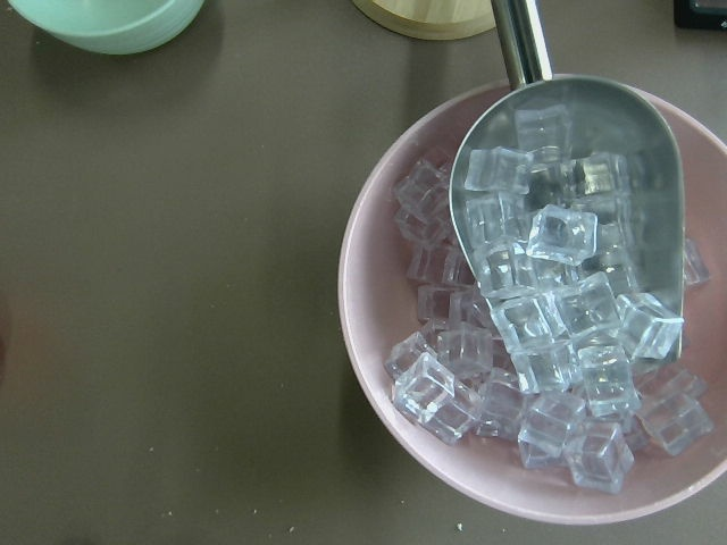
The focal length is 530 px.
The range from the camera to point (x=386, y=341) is 11.1 in.
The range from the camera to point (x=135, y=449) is 12.7 in.
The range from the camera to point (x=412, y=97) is 13.9 in.
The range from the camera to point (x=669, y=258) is 9.2 in.
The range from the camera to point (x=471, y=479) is 9.1 in.
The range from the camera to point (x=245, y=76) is 14.2 in.
